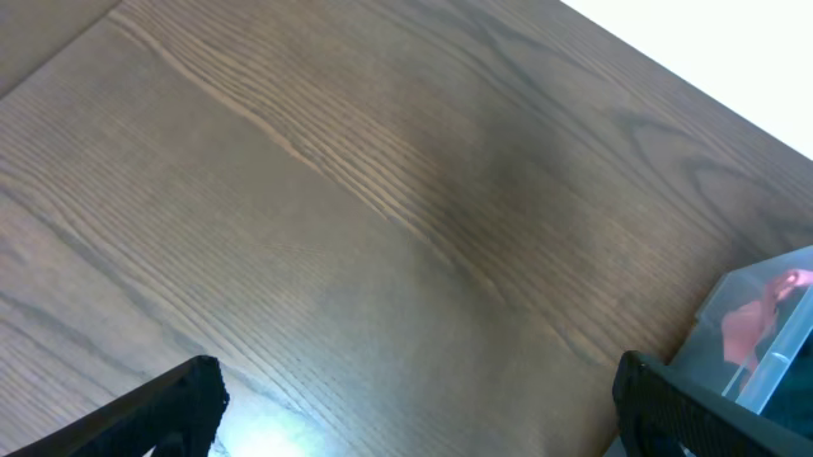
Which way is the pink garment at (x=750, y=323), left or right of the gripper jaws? right
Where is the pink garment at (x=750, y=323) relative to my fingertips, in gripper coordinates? Right by 265 mm / down by 133 mm / forward by 183 mm
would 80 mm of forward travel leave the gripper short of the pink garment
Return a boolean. True
